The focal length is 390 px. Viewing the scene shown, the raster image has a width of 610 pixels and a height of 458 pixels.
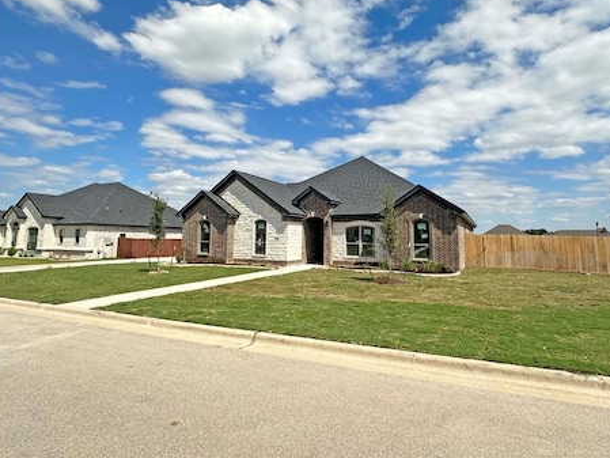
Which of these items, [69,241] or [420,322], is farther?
[69,241]

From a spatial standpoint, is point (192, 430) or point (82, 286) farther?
point (82, 286)

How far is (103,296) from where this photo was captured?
12329 millimetres

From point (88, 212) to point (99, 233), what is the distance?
261cm

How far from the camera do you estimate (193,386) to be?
5.30 m

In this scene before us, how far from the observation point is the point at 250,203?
2517 cm

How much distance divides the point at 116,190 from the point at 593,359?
41065 millimetres

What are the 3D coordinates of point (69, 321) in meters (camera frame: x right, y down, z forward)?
(-5.52, 2.14, 9.58)

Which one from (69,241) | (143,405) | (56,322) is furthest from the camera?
(69,241)

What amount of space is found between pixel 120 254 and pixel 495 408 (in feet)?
111

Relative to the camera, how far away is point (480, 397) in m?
4.94

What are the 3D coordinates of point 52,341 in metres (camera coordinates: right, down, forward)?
(-4.74, 2.10, 7.70)

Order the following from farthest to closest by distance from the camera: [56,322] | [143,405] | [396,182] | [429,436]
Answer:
1. [396,182]
2. [56,322]
3. [143,405]
4. [429,436]

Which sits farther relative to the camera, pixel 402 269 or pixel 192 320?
pixel 402 269

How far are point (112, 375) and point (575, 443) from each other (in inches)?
222

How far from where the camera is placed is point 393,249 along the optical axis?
16.6 m

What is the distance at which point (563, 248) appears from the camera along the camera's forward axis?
2276 centimetres

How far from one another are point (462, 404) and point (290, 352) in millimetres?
2978

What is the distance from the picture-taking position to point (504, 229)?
68.6 m

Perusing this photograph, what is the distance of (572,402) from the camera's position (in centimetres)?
480

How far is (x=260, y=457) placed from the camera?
364cm

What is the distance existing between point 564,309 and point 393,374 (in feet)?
23.4

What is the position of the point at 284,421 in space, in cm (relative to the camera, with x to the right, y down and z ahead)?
(-21, 201, 429)
